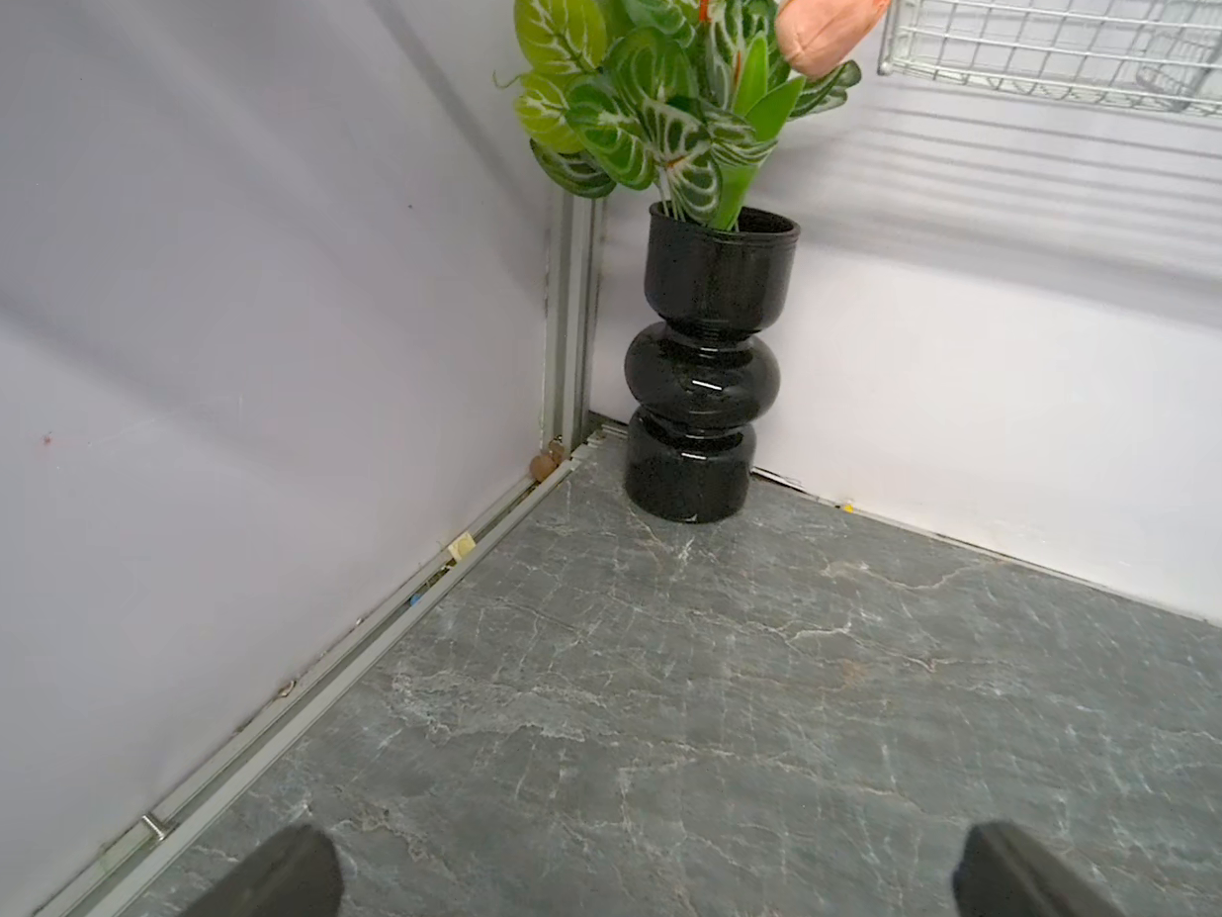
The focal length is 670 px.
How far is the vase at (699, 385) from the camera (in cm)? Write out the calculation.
True size: about 17.8 cm
Endpoints: (682, 521), (720, 230)
Size in pixels = sqrt((720 - 682)^2 + (521 - 230)^2) = 293 px
Distance = focal length * true size / size in pixels = 670 * 17.8 / 293 = 40.7 cm
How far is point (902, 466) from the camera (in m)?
0.497
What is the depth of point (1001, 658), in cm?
38.0
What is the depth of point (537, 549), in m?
0.415
